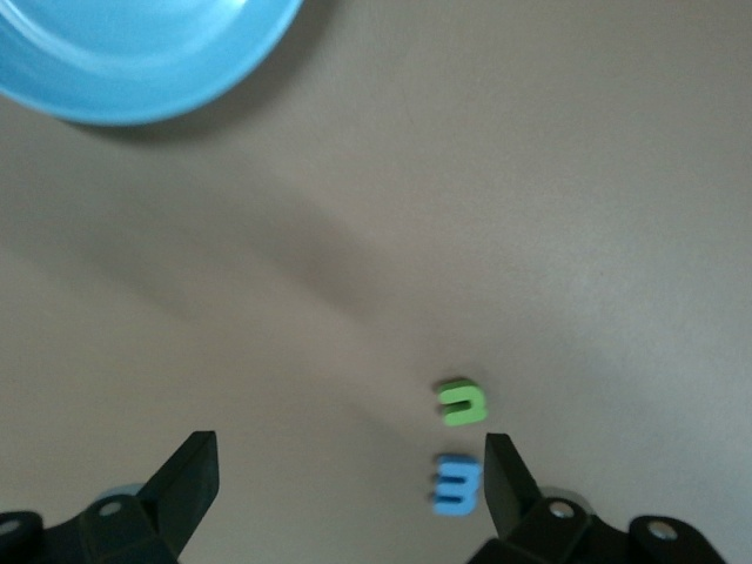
What movement along the gripper's own three axes takes its tips to the blue plate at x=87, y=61 in centimeters? No need to be exact.
12 cm left, then 16 cm up, then 6 cm forward
